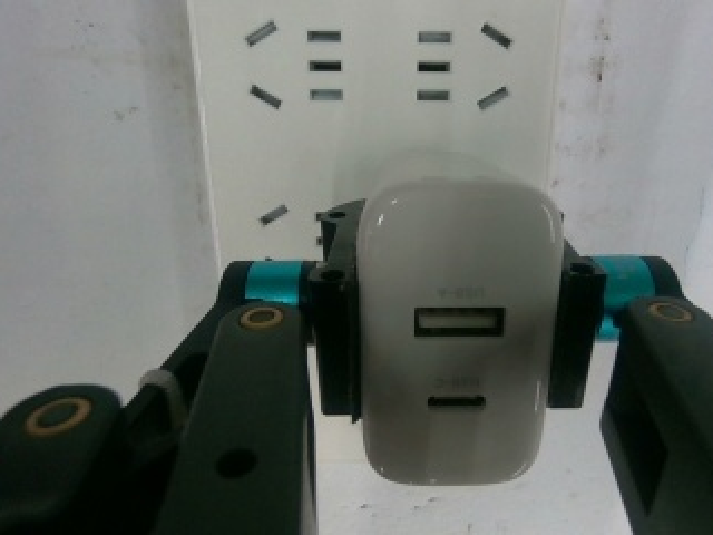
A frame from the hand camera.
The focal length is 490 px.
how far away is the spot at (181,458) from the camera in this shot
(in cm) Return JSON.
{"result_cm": 5.2}

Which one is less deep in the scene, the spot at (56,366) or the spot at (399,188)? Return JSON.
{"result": "spot at (399,188)"}

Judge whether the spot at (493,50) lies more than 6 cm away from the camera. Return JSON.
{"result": true}

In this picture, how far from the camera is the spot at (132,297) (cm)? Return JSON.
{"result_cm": 16.7}

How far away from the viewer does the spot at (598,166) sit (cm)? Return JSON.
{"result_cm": 14.4}

